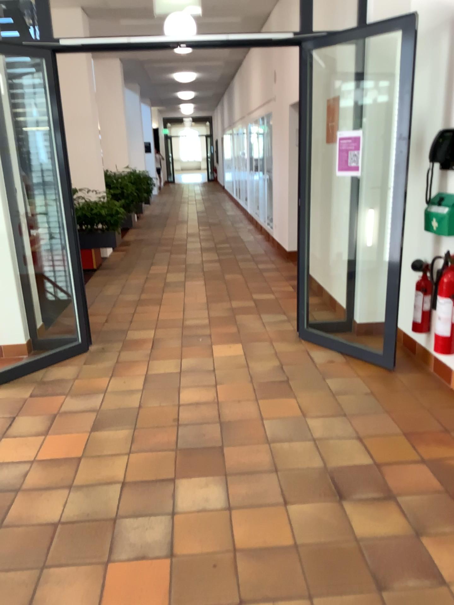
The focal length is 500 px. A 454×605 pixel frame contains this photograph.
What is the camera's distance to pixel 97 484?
8.11 feet

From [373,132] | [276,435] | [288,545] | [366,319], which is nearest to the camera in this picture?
[288,545]

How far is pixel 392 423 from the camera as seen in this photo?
2.94m

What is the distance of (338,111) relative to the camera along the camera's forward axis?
13.9ft

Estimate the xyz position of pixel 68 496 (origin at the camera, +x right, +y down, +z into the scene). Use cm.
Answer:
(-76, 97, 239)

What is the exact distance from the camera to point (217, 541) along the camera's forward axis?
209 centimetres

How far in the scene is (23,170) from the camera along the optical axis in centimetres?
412

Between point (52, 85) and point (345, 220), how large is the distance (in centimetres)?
259

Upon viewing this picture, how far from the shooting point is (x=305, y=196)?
3.95 metres

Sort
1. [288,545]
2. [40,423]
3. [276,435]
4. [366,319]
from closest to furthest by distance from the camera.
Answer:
[288,545]
[276,435]
[40,423]
[366,319]

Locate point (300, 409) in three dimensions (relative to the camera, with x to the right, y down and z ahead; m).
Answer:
(0.47, 0.72, 3.14)

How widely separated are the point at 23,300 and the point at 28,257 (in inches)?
13.7

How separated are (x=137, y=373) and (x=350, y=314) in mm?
1919

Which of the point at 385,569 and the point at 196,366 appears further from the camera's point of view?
the point at 196,366

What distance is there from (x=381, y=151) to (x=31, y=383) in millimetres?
3170

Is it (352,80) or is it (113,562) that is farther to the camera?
(352,80)

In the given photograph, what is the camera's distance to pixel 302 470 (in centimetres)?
254

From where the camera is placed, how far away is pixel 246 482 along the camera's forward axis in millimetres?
2465

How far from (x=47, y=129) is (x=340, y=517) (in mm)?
3198

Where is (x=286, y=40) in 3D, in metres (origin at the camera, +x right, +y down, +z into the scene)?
(0.44, -1.87, 3.63)

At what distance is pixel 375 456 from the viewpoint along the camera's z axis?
2627mm

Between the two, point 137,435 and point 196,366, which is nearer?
point 137,435

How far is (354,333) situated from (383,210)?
108cm
